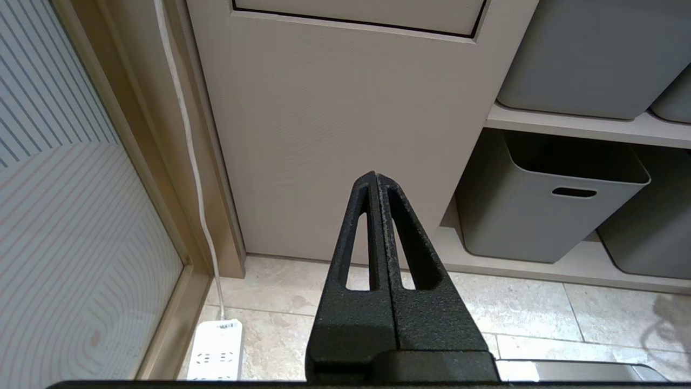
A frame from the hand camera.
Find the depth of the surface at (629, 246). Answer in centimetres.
approx. 81 cm

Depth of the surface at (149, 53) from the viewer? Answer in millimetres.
approx. 431 mm

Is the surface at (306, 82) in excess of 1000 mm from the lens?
no

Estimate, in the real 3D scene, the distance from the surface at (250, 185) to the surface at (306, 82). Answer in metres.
approx. 0.27 m

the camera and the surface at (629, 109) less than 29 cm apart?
no

